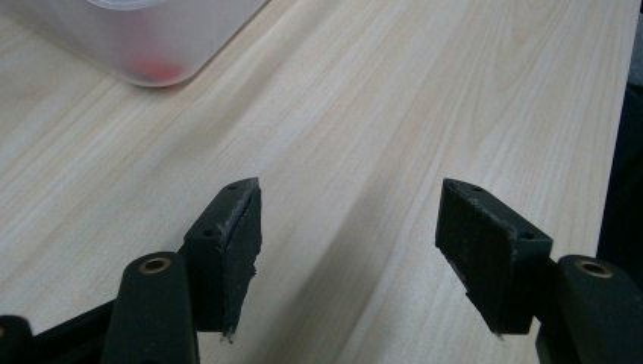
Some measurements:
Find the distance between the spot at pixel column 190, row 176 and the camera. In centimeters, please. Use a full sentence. In camera coordinates, the spot at pixel column 190, row 176 has a depth of 13.2cm.
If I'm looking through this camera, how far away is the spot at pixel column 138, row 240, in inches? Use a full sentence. From where the picture was taken, the spot at pixel column 138, row 240 is about 4.7in away.
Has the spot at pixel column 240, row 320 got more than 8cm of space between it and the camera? yes
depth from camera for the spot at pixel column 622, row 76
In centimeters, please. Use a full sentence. The spot at pixel column 622, row 76 lies at roughly 20.0cm from the camera.
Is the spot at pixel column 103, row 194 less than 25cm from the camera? yes
